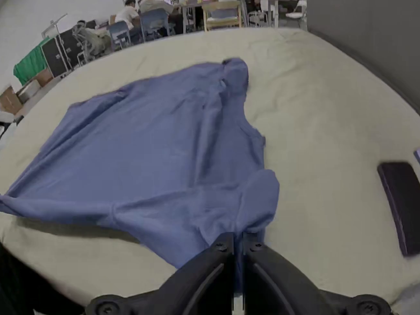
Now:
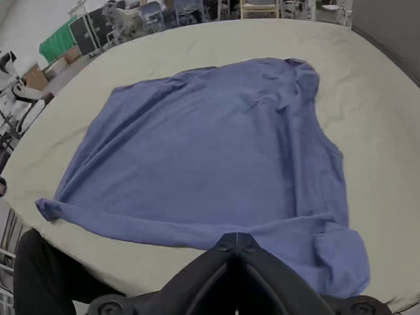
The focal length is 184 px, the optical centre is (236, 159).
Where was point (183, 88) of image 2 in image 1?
[125, 98]
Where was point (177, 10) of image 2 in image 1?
[143, 28]
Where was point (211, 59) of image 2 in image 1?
[157, 69]
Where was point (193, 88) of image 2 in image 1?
[133, 97]
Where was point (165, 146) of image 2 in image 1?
[99, 150]
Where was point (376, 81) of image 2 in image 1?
[321, 70]
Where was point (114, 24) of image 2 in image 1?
[83, 44]
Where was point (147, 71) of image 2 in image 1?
[100, 86]
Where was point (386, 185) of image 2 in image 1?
[323, 167]
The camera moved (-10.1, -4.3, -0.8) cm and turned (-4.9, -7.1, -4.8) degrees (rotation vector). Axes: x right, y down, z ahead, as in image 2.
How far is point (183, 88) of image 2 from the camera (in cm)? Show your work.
In image 1: (125, 98)
Lens distortion: too large to triangulate
Estimated depth ≈ 48.9 cm
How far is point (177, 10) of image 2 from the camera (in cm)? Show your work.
In image 1: (143, 28)
Lens distortion: too large to triangulate
Estimated depth ≈ 230.8 cm
